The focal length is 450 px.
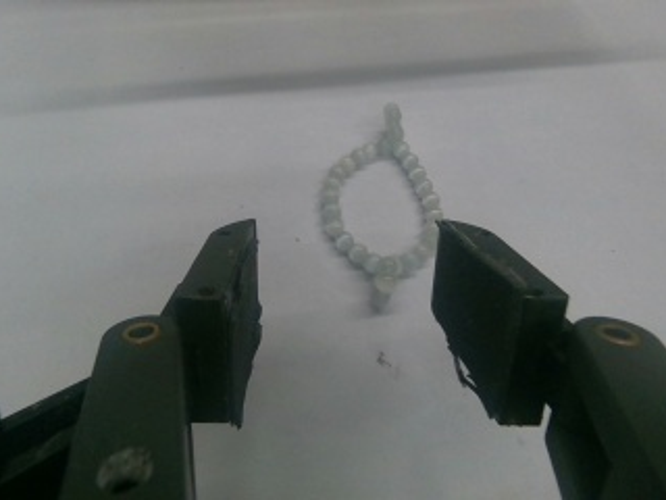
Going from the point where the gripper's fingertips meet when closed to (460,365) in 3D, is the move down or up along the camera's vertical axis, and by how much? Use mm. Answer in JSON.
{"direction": "down", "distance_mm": 31}

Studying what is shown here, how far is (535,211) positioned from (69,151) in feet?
0.55

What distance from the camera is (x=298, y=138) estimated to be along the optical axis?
16.9 cm

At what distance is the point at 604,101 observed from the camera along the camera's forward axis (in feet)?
0.67

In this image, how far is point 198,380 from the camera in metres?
0.07

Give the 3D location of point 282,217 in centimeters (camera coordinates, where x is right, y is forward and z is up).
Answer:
(-1.7, 14.9, 1.1)

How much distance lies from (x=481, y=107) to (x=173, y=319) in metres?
0.16

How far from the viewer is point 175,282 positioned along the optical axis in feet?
0.43

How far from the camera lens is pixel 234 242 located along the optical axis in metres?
0.09

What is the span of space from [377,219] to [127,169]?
87 mm

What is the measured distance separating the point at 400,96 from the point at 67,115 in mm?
130

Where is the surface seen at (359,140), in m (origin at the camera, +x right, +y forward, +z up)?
(0.010, 0.173, 0.041)

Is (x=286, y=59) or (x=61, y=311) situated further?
(x=286, y=59)

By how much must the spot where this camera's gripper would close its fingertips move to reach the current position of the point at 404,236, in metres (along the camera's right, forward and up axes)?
(0.021, 0.040, 0.006)

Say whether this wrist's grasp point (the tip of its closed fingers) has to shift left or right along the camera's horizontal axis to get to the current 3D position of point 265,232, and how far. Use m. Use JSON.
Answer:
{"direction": "left", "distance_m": 0.024}

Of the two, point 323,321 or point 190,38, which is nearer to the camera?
point 323,321

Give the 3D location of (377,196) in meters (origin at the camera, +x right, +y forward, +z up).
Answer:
(0.015, 0.159, 0.018)

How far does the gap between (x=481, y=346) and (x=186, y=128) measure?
0.13m

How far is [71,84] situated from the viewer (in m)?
0.17

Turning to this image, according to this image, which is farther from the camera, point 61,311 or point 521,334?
point 61,311

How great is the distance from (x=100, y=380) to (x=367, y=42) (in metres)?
0.19

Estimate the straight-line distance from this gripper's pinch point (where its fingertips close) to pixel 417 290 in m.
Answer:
0.04

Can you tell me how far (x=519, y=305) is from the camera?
75mm

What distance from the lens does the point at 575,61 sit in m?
0.22

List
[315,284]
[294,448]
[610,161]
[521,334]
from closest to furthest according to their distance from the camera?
[521,334], [294,448], [315,284], [610,161]

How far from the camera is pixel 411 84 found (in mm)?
194

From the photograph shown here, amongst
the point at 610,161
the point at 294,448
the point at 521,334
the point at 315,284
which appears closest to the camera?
the point at 521,334
